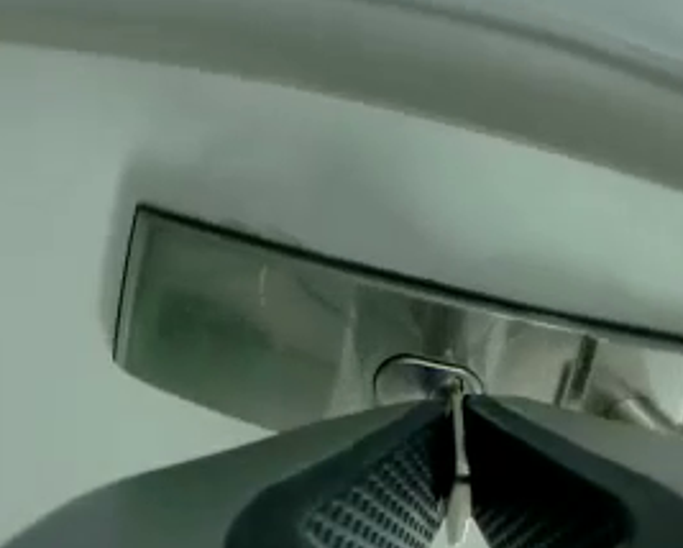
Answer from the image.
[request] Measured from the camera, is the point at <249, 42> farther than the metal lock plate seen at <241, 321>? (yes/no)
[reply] yes
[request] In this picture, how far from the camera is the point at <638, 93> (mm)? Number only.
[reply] 167
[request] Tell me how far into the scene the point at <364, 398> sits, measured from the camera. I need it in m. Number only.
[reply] 0.160
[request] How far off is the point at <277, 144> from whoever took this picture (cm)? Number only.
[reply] 16.0
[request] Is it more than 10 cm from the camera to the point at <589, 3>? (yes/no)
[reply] yes
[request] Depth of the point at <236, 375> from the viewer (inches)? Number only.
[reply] 6.7
